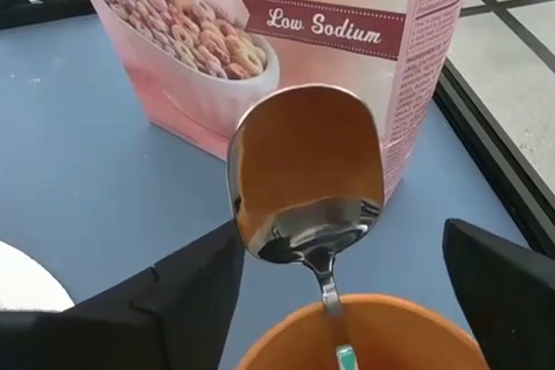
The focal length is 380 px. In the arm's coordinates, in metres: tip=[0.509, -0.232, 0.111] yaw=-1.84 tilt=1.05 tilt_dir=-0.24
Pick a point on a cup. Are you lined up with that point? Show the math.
Cup: at (363, 337)
Where the gripper would land, going straight down: (340, 232)
Gap right in the image ≈ 0.006 m
Gap up in the image ≈ -0.023 m
Image right, in the arm's axes = (cos(yaw), sin(yaw)) = (cos(-1.84), sin(-1.84)) = (-0.266, -0.964)
Image up, in the arm's axes = (-sin(yaw), cos(yaw)) = (0.964, -0.266)
Move = gap right × image right + gap up × image up = 0.006 × (-0.266, -0.964) + (-0.023) × (0.964, -0.266) = (-0.024, 0.000) m
Goal = tip + move = (0.509, -0.232) + (-0.024, 0.000) = (0.485, -0.232) m
Length of the move = √((-0.024)² + 0.000²) = 0.024 m
Lined up (within 0.02 m)? 0.024 ≥ 0.02, so no
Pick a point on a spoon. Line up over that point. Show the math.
Spoon: at (307, 179)
Where the gripper would land, going straight down: (340, 232)
Gap right in the image ≈ -0.009 m
Gap up in the image ≈ -0.002 m
Image right, in the arm's axes = (cos(yaw), sin(yaw)) = (cos(-1.84), sin(-1.84)) = (-0.266, -0.964)
Image up, in the arm's axes = (-sin(yaw), cos(yaw)) = (0.964, -0.266)
Move = gap right × image right + gap up × image up = -0.009 × (-0.266, -0.964) + (-0.002) × (0.964, -0.266) = (0.000, 0.009) m
Goal = tip + move = (0.509, -0.232) + (0.000, 0.009) = (0.509, -0.223) m
Length of the move = √(0.000² + 0.009²) = 0.009 m
Lined up to begin with (within 0.02 m)? 0.009 < 0.02, so yes
